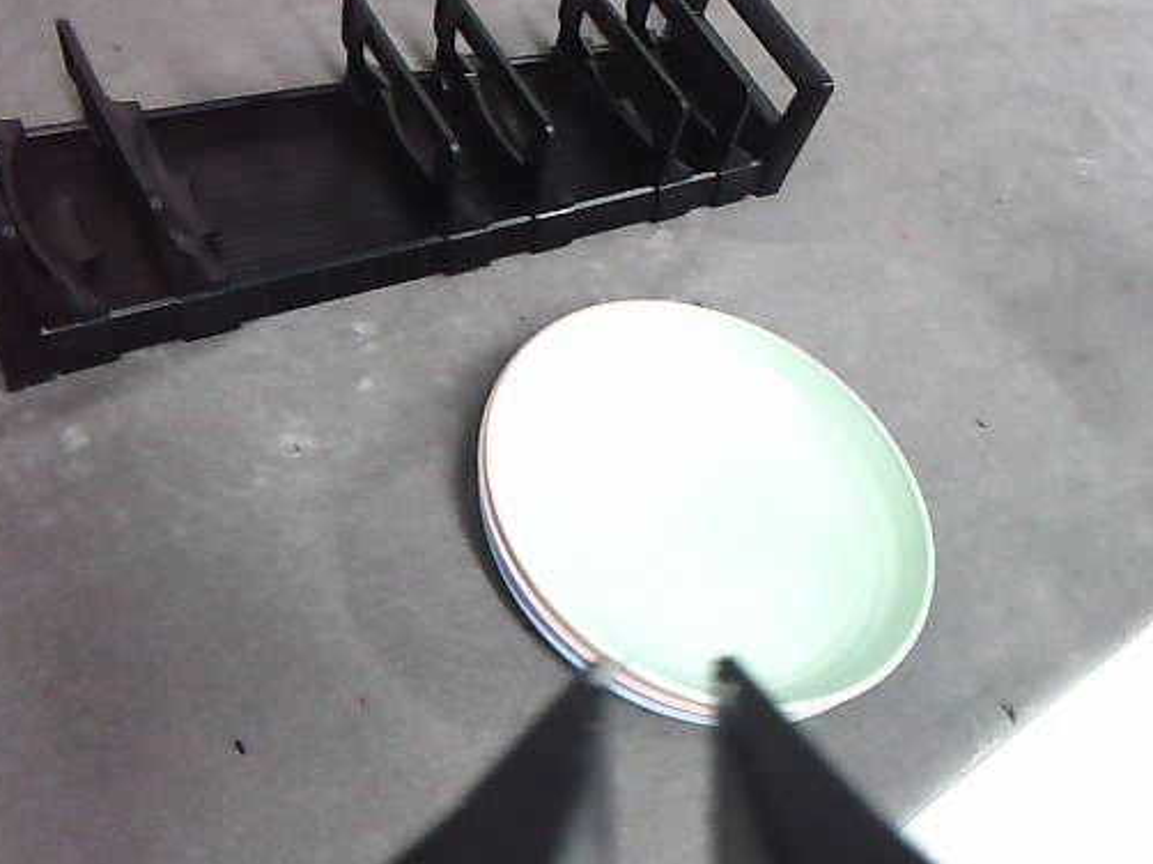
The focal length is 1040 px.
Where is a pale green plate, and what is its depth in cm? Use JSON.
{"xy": [699, 499], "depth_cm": 47.3}
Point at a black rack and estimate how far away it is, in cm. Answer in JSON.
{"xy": [127, 228], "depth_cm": 44.9}
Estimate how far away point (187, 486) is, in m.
0.406
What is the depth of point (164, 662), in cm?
36.9
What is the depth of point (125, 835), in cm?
33.8
